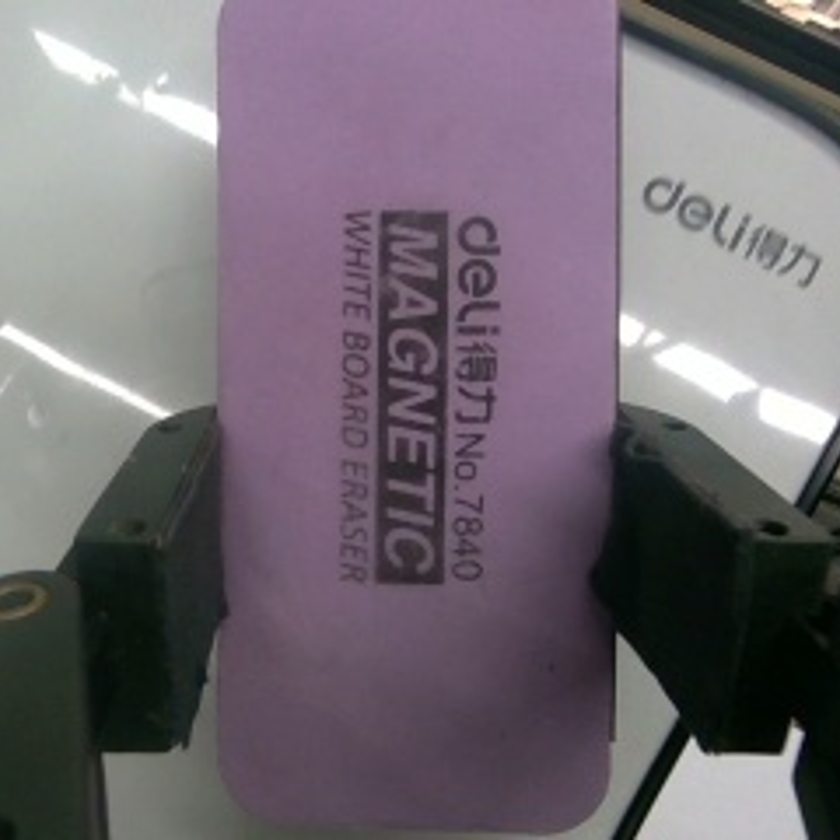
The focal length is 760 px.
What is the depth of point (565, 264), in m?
0.092
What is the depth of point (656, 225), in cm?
11.8
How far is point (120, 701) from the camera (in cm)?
7.3
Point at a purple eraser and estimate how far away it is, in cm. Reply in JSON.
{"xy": [421, 138], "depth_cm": 9.2}
